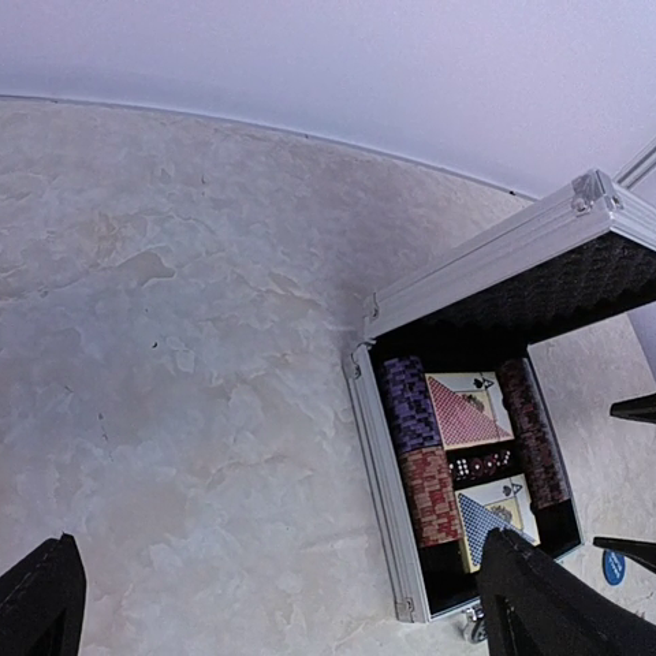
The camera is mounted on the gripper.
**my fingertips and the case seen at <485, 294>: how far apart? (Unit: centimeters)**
22.1

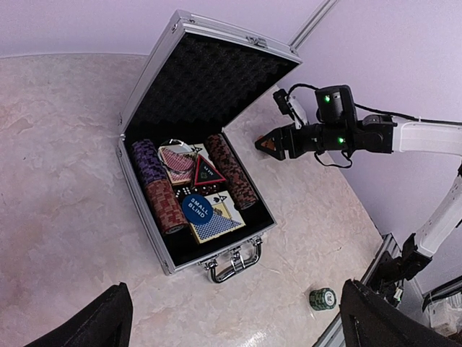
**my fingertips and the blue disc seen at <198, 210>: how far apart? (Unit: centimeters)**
26.9

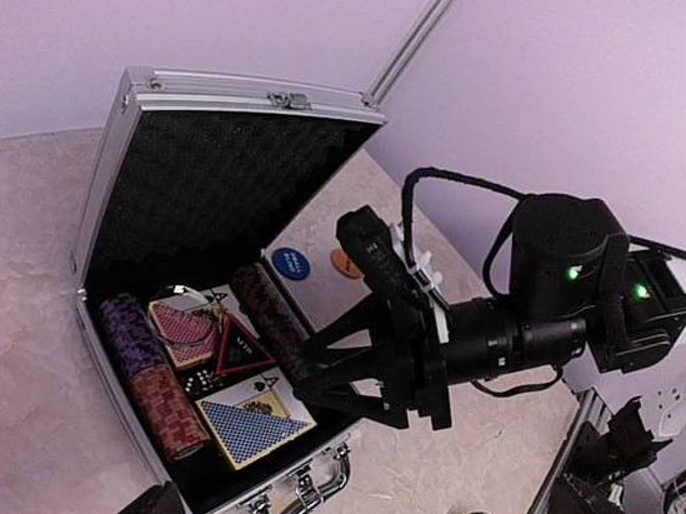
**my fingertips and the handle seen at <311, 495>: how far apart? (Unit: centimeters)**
27.6

